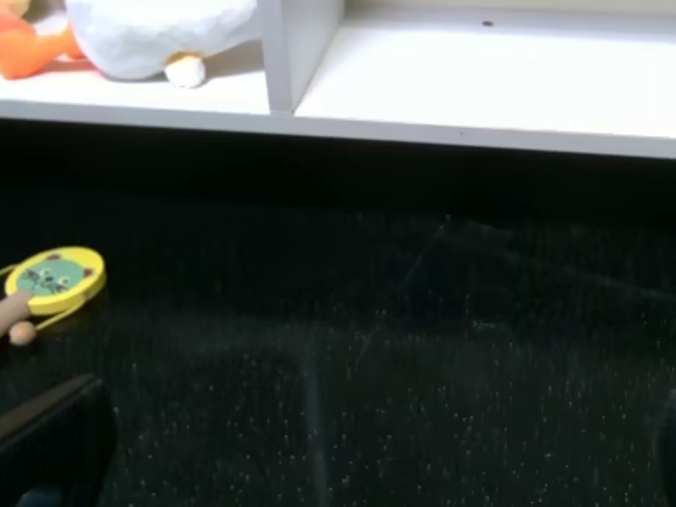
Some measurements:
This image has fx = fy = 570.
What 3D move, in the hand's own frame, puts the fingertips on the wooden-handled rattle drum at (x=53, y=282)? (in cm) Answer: left: 18.9, down: 10.9, forward: 18.4
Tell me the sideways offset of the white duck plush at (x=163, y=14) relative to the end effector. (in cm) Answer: left: 12.6
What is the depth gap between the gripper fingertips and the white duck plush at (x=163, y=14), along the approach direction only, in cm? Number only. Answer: 24.7
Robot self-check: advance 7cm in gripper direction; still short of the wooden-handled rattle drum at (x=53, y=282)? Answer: Yep
